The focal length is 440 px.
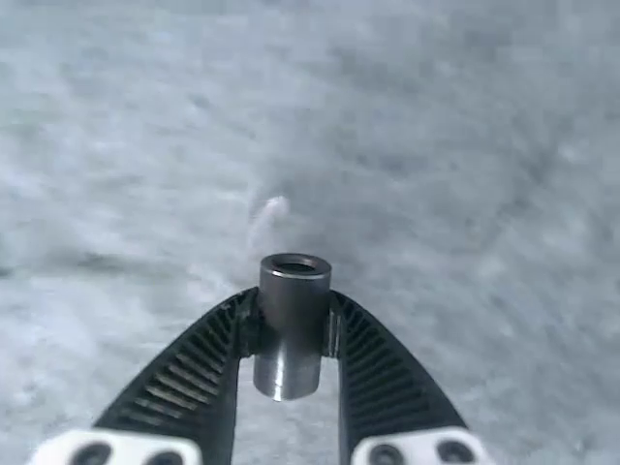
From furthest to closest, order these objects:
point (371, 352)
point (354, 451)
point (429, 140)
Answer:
1. point (429, 140)
2. point (371, 352)
3. point (354, 451)

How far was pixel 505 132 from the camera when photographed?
11.9 cm

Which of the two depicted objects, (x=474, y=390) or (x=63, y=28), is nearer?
(x=63, y=28)

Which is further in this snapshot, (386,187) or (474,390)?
(474,390)

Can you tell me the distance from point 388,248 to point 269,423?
0.266 ft

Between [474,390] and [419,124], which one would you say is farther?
[474,390]

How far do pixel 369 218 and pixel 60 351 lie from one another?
115 millimetres

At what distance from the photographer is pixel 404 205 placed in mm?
128

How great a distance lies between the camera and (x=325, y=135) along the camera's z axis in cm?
12.1

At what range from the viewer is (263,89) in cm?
11.7

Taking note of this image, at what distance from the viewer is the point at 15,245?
13.6cm

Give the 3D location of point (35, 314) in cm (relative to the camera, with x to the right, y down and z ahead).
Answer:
(-9.4, 2.7, 14.5)

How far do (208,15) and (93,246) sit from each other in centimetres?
7.7

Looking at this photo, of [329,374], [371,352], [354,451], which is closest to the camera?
[354,451]

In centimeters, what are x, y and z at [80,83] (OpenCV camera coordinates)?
(-6.4, -4.0, 11.7)

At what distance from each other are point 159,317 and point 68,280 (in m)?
0.03

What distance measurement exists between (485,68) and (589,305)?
0.269 ft

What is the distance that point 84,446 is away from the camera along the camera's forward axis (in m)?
0.07

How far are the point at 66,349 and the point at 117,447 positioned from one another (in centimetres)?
9.4

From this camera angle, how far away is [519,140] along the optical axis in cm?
12.0

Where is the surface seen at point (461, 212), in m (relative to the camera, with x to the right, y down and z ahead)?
(0.042, -0.006, 0.128)

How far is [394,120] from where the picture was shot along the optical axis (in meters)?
0.12

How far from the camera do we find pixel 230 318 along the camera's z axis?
110 mm
